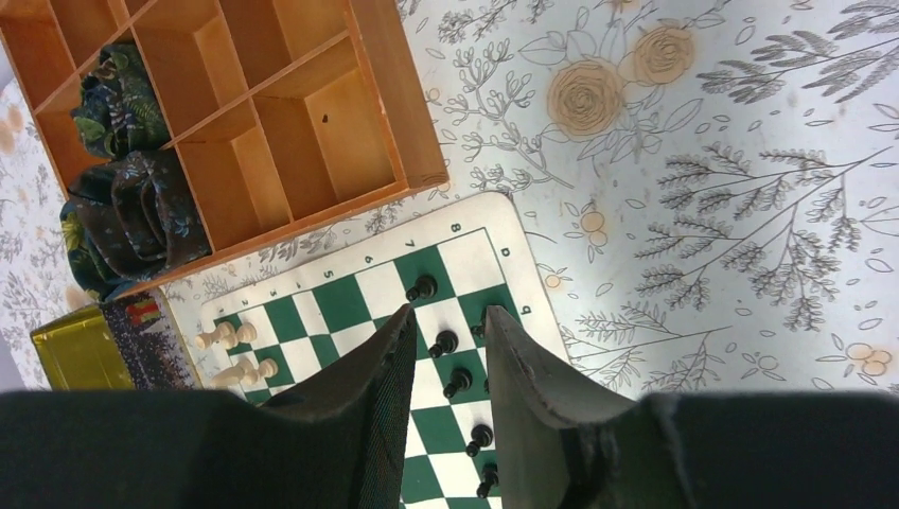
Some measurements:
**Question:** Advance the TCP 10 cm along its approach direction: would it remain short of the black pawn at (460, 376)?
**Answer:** no

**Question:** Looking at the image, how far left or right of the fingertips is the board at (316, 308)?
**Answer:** 10.7 cm left

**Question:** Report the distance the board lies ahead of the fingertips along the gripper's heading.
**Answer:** 12.0 cm

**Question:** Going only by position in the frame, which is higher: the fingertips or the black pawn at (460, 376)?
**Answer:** the fingertips

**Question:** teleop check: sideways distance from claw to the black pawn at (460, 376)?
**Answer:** 0.5 cm right

